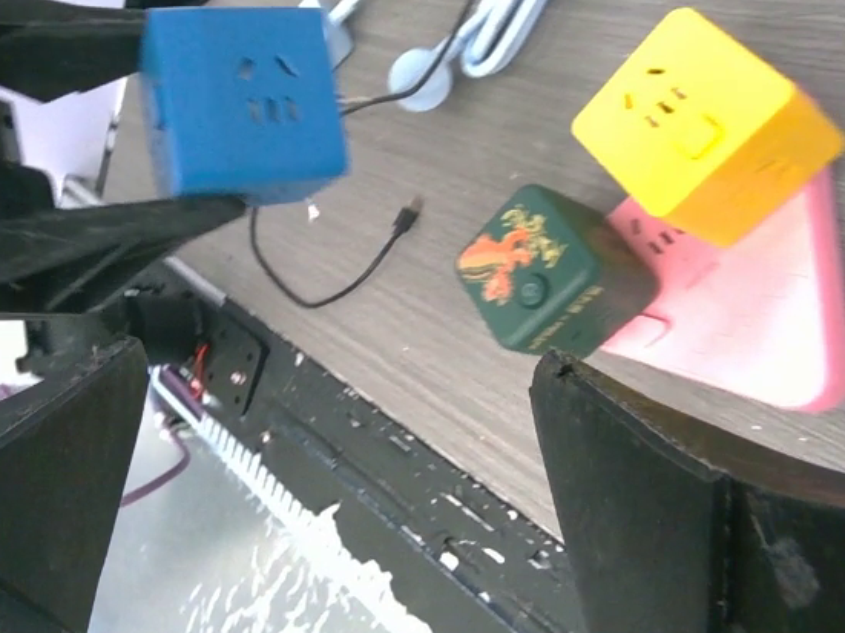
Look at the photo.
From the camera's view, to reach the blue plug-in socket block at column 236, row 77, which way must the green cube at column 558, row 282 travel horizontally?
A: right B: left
B
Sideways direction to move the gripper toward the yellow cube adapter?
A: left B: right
B
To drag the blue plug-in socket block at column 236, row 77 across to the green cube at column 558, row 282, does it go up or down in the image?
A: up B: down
B
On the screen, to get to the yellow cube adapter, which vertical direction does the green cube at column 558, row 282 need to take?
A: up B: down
A
